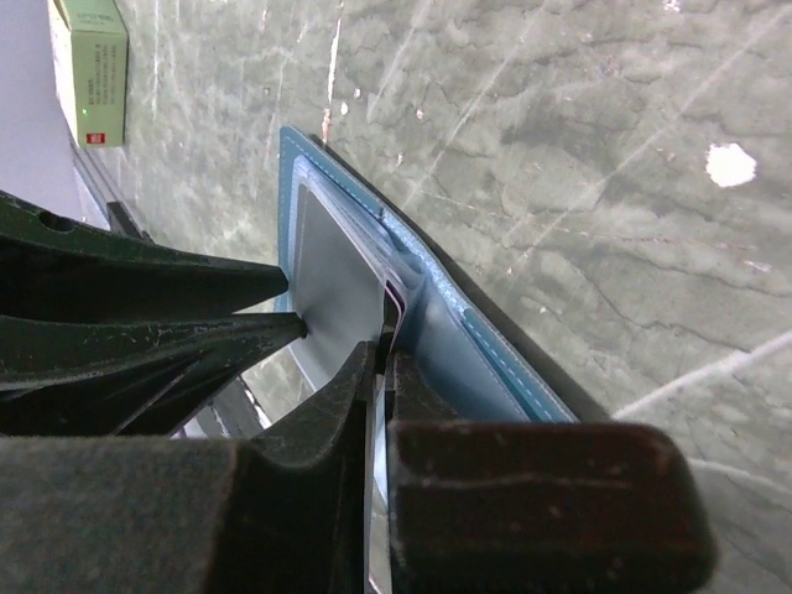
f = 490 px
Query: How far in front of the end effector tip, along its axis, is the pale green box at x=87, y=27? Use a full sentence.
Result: In the gripper's forward direction, the gap from the tips to the pale green box at x=87, y=27 measures 23.3 centimeters.
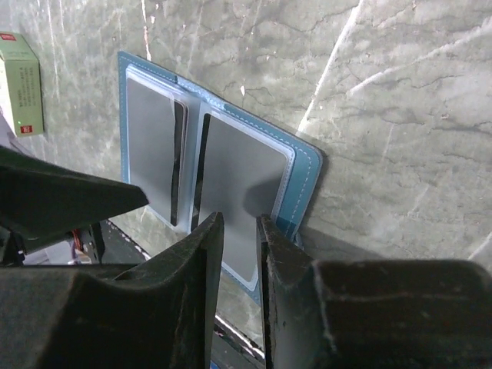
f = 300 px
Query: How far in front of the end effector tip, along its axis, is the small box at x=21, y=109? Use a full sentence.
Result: In the gripper's forward direction, the gap from the tips to the small box at x=21, y=109 measures 21.8 centimeters.
